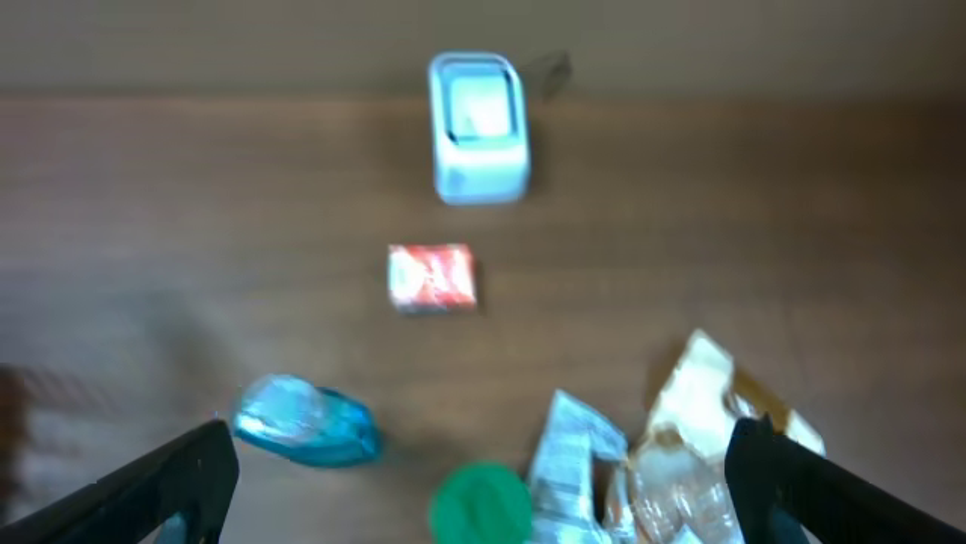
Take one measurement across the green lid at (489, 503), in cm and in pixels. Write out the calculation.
Real size ≈ 6.6 cm
Opposite edges: (430, 503), (530, 503)
Size in the image = 530 − 430 = 100 px
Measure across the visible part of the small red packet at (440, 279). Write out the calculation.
Real size ≈ 8.0 cm
Opposite edges: (387, 279), (476, 279)
Size in the image = 476 − 387 = 89 px
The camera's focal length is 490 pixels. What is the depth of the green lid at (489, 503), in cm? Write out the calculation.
Depth = focal length × real size / size in the image = 490 × 6.6 / 100 = 32.3 cm
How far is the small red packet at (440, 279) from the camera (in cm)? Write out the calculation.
Depth = focal length × real size / size in the image = 490 × 8.0 / 89 = 44.0 cm
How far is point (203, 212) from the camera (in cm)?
47.5
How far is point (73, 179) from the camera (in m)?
0.471
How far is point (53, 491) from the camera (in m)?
0.357
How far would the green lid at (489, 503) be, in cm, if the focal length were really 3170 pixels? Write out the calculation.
Depth = focal length × real size / size in the image = 3170 × 6.6 / 100 = 209.2 cm
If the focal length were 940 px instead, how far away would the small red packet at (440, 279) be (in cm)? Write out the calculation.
Depth = focal length × real size / size in the image = 940 × 8.0 / 89 = 84.5 cm
